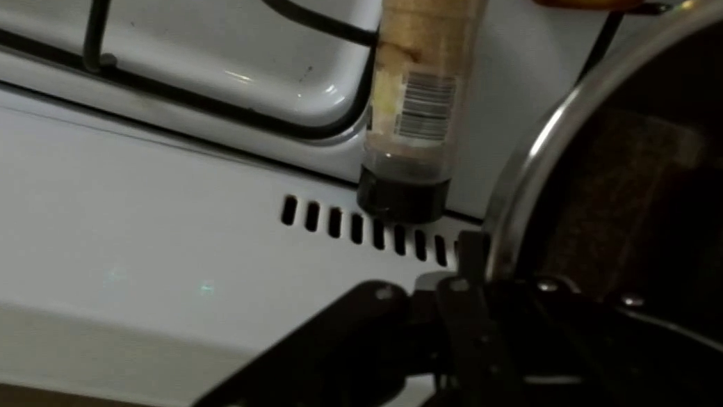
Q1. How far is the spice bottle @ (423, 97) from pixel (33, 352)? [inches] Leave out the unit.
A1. 6.5

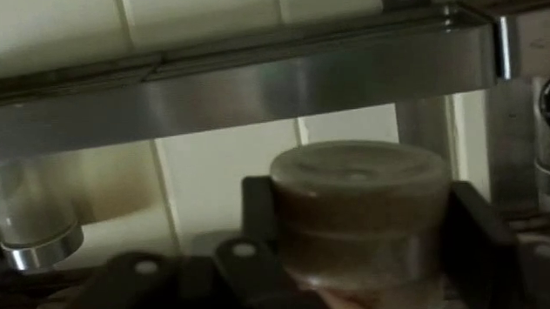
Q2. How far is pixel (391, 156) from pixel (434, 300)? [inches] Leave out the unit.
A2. 1.5

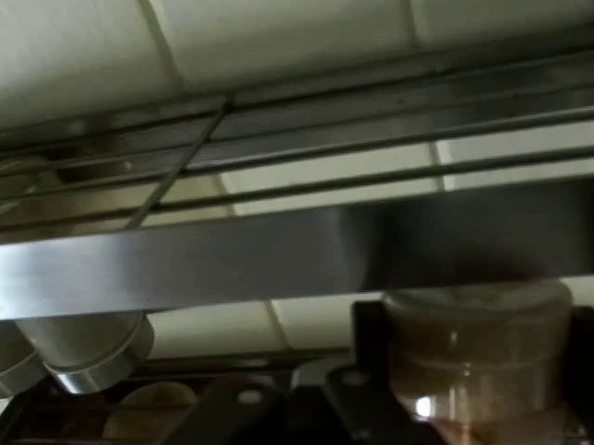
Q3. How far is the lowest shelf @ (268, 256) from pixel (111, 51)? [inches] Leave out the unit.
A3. 4.2

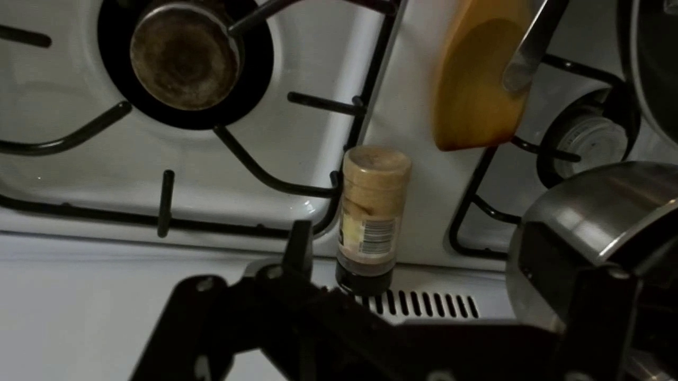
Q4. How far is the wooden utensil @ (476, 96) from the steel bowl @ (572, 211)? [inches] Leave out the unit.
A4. 3.7

